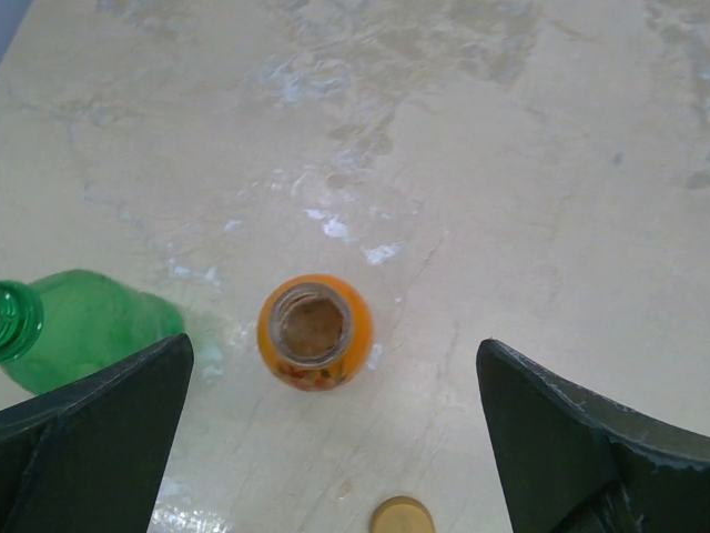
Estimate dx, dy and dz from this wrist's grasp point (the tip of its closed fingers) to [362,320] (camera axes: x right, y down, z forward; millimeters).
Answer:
(10, 2, 94)

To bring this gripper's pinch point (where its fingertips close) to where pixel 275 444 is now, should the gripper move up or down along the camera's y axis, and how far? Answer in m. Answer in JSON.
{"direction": "down", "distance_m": 0.090}

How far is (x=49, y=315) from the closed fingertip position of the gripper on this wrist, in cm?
12.3

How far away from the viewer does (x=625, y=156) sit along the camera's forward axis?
355 millimetres

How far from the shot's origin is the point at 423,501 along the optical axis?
302mm

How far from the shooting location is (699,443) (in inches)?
2.88

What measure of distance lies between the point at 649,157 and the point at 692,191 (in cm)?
4.0

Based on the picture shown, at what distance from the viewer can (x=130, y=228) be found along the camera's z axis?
341mm

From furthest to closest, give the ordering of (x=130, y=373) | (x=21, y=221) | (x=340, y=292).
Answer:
1. (x=21, y=221)
2. (x=340, y=292)
3. (x=130, y=373)

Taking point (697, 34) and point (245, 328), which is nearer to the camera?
point (245, 328)

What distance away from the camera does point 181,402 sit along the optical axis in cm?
14.4

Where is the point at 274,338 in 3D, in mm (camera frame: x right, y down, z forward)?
(-35, 31, 210)

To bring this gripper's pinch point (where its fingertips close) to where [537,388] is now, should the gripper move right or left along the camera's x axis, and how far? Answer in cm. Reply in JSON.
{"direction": "right", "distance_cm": 4.6}

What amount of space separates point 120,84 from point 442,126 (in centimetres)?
24.8

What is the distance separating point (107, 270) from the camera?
1.096 feet

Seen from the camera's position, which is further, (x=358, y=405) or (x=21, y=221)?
(x=21, y=221)

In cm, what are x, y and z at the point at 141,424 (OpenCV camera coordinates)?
(-5.1, 3.8, 11.4)

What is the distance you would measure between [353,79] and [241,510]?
1.028ft

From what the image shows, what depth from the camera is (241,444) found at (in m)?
0.310

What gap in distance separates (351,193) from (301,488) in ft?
0.660

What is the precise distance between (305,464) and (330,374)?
0.350 feet

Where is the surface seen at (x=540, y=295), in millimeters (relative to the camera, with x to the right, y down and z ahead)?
(129, 20, 332)

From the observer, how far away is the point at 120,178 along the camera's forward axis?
34.9 centimetres

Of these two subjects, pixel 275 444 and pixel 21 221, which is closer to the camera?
pixel 275 444

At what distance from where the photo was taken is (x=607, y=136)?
0.359 m

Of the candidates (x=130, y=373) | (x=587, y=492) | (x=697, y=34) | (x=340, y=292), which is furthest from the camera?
(x=697, y=34)

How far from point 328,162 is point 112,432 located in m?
0.277
